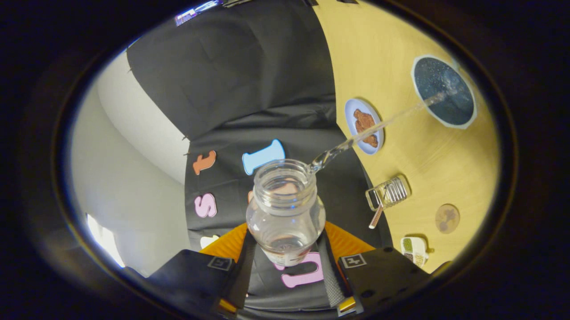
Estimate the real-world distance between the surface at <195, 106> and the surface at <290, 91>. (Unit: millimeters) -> roughly 816 mm
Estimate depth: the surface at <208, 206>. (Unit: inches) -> 33.6 in or so.
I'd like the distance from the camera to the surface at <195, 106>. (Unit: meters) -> 0.967 m, roughly.
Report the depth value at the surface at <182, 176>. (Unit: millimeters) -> Depth: 1738 mm.
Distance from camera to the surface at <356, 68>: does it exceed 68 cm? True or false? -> False.
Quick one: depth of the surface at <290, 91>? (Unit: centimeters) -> It's 96.1 cm away.
